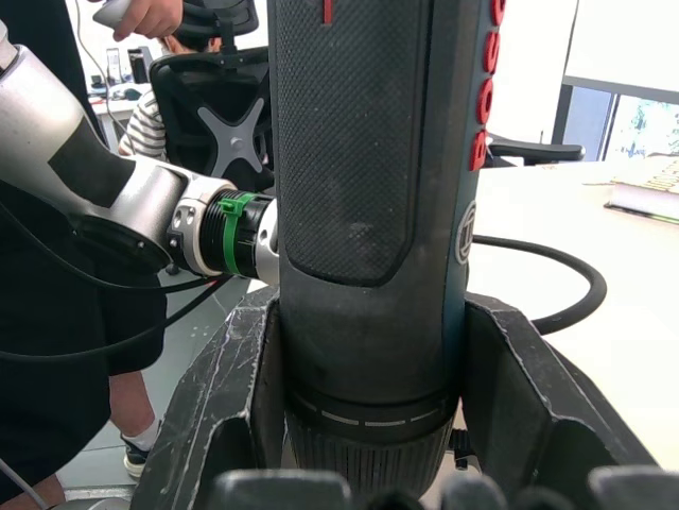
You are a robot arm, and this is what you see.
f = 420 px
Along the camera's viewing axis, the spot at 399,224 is 6.3 centimeters out.
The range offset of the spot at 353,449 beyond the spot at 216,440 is 2.6 centimeters.
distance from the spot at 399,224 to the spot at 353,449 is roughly 4.7 centimeters
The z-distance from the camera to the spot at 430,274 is 6.7 centimeters.
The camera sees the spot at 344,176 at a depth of 6.2 centimeters.
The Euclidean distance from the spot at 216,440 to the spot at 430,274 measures 3.9 centimeters.
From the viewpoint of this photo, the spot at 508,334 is 7.1 centimeters away.
